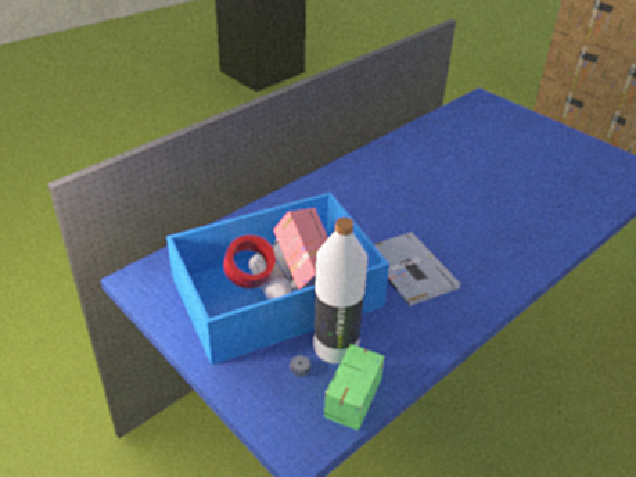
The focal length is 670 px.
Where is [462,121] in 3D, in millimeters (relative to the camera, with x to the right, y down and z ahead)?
(428, -348, 2001)

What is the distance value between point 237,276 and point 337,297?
243mm

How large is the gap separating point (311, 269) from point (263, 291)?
0.518 ft

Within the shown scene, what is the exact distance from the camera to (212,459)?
196.2cm

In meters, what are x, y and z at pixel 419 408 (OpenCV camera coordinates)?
(0.313, 0.526, 2.125)

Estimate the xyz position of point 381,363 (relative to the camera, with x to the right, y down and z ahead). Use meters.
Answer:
(0.114, 0.225, 1.224)

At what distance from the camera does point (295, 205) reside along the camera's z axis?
1481 mm

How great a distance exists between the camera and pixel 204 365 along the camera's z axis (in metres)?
1.281

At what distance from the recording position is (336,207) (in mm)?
1487

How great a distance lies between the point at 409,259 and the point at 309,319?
30.5 centimetres

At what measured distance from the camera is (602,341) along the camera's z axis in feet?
7.744

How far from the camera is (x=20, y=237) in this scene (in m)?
2.673

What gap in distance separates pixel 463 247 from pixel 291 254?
45.2 centimetres

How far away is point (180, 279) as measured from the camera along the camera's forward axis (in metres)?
1.356

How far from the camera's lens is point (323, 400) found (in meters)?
1.232

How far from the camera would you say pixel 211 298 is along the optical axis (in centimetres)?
141.0

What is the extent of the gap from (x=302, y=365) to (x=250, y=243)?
10.84 inches

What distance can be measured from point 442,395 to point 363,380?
1059 millimetres
